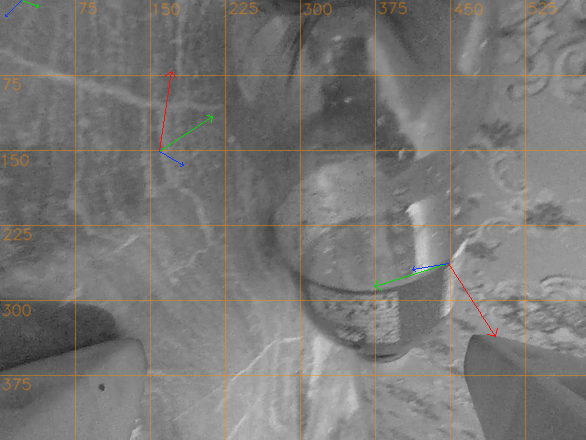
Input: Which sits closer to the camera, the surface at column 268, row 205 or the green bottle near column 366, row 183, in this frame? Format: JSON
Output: {"answer": "green bottle near column 366, row 183"}
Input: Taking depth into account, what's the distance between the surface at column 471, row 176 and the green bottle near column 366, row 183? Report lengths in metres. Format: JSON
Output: {"answer_m": 0.067}
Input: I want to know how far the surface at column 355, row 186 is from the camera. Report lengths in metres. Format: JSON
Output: {"answer_m": 0.080}
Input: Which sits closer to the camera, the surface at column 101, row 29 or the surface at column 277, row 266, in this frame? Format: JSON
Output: {"answer": "surface at column 101, row 29"}
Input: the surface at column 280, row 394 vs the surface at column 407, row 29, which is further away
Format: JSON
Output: {"answer": "surface at column 280, row 394"}
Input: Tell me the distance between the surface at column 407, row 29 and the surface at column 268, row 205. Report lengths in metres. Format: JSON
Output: {"answer_m": 0.072}
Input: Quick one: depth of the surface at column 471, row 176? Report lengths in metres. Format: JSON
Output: {"answer_m": 0.127}
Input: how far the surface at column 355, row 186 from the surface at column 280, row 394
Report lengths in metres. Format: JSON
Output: {"answer_m": 0.137}
